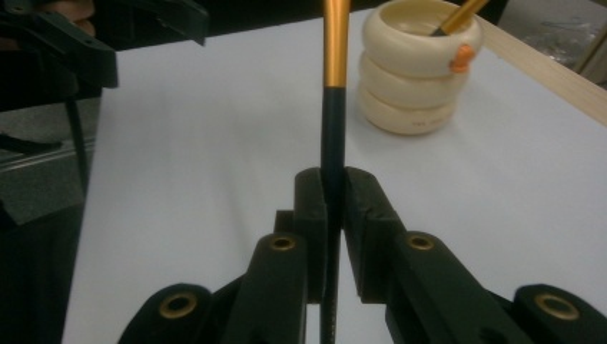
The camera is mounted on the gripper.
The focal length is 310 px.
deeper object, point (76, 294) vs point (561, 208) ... Point (561, 208).
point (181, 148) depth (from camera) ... 31 cm.
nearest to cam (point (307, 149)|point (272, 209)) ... Point (272, 209).
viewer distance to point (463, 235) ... 24 cm.
